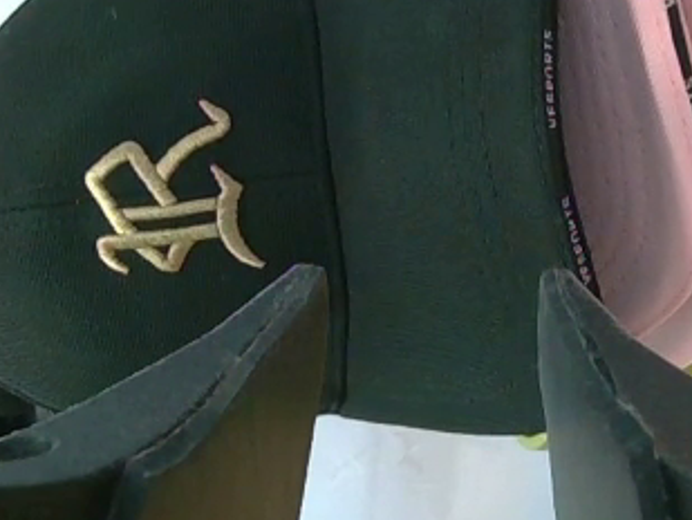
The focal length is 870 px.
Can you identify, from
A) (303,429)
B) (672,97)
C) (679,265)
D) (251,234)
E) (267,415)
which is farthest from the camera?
(251,234)

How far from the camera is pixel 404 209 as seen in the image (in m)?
0.211

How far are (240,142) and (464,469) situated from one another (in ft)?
2.708

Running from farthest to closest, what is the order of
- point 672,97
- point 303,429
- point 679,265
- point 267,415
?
point 679,265, point 672,97, point 303,429, point 267,415

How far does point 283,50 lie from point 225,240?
5.3 centimetres

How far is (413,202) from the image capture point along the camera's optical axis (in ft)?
0.683

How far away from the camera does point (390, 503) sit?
983mm

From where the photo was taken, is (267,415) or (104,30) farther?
(104,30)

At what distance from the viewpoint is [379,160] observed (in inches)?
8.38

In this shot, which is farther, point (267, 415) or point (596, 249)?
point (596, 249)

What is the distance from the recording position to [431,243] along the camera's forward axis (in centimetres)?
20.9

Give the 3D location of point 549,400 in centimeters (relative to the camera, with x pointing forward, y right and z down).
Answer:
(13.0, 3.1, 2.1)

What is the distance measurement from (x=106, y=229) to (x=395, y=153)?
8.0cm

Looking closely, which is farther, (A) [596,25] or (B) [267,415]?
(A) [596,25]

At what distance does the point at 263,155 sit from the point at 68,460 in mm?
159

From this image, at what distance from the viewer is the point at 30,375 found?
0.267 m

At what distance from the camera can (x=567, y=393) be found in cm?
10.8

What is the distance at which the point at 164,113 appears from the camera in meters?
0.232

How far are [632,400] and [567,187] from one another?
9.1cm

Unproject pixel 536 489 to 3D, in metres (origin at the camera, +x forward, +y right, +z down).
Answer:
(1.008, 0.220, 0.263)

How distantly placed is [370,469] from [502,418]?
0.767m

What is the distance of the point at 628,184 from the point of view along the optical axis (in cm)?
19.1

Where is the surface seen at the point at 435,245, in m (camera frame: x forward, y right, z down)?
(0.208, 0.022, -0.004)
